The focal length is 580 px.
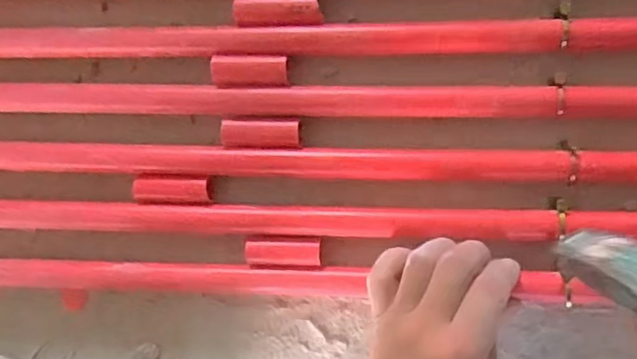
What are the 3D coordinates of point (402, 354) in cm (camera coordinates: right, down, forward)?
(5.2, 10.7, 34.8)

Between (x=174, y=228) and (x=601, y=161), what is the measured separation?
291 millimetres

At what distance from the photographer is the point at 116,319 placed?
1.447 feet

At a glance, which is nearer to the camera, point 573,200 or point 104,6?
point 573,200

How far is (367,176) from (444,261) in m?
0.083

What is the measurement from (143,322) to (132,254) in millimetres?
55

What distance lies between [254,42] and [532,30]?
0.605 feet

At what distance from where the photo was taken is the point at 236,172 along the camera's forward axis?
1.297 ft

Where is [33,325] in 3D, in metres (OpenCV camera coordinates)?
(-0.217, 0.112, 0.452)

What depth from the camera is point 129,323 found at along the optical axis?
1.441 ft

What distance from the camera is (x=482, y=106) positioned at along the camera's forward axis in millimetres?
378

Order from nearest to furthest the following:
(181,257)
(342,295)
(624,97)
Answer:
(624,97) < (342,295) < (181,257)

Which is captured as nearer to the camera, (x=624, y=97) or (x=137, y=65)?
(x=624, y=97)

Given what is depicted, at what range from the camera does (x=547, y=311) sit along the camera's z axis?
0.387 metres

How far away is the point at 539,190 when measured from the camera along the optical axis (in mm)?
391

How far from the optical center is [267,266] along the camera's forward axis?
1.342 ft

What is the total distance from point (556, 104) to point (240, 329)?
27.3cm

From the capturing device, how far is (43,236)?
465mm

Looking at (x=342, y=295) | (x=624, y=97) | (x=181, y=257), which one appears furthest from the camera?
(x=181, y=257)

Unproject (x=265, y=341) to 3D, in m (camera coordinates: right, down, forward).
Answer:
(-0.038, 0.119, 0.425)

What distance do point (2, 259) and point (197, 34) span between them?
0.228 m

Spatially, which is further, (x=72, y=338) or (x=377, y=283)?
(x=72, y=338)

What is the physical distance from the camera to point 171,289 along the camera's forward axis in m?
0.430
